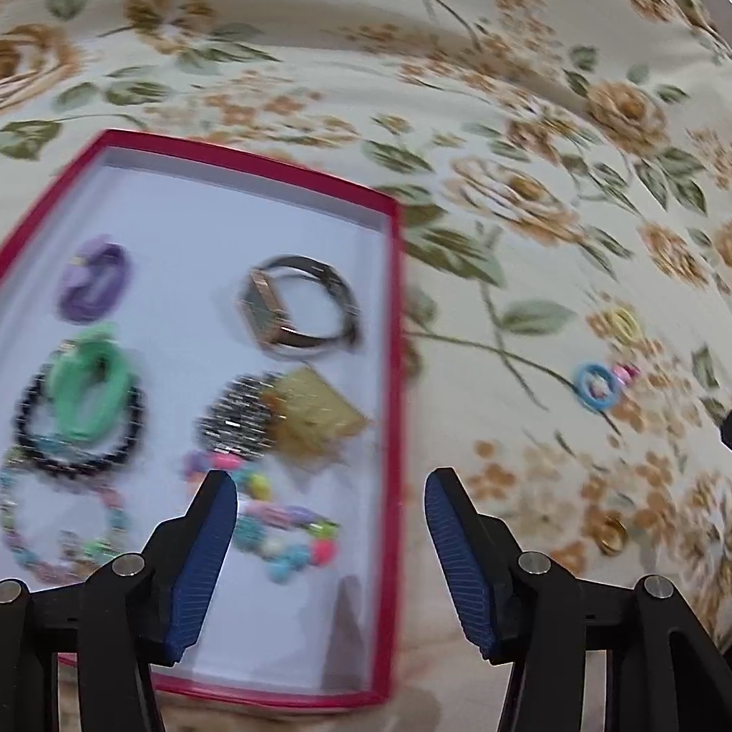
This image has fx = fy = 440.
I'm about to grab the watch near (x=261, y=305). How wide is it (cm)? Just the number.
6.3

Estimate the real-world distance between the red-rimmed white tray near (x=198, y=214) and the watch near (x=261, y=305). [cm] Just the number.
9.4

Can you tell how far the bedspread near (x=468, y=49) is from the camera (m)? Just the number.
0.445

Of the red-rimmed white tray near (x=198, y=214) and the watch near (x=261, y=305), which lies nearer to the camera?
watch

